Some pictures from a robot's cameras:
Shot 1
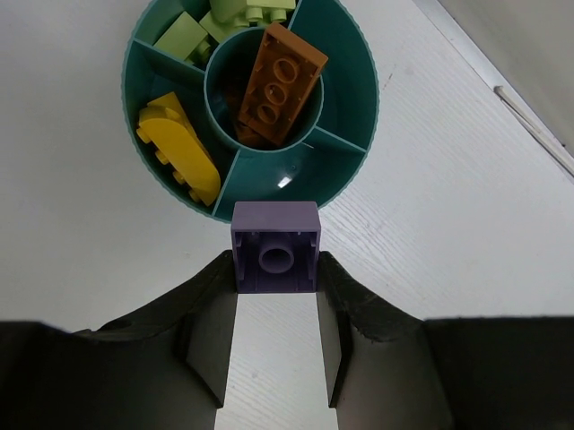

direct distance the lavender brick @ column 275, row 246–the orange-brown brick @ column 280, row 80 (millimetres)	96
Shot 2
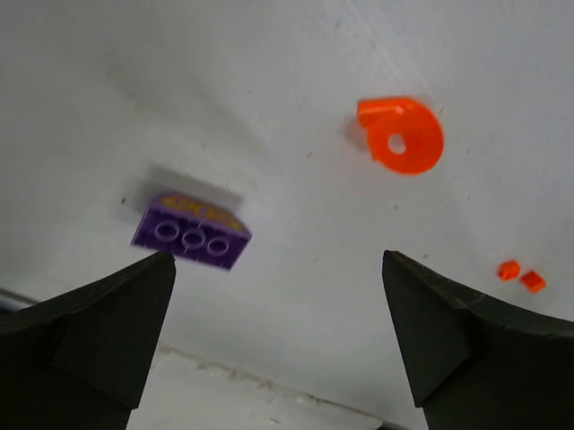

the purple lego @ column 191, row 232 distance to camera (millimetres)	206
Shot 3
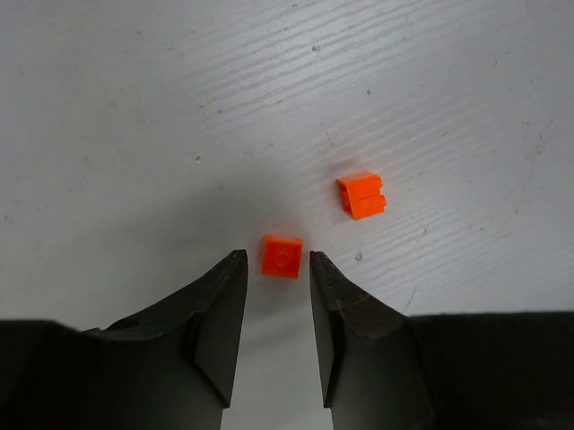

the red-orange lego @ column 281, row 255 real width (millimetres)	17
